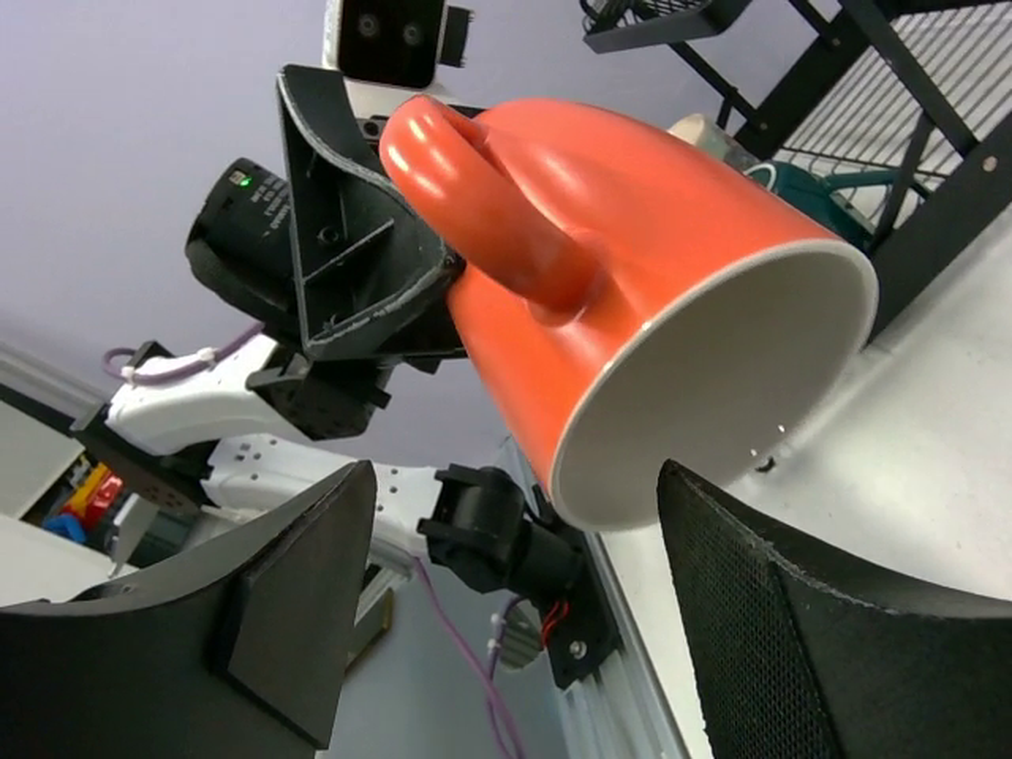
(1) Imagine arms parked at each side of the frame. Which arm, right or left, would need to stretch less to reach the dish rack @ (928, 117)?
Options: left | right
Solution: right
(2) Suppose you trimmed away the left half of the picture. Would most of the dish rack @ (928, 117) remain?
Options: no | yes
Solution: yes
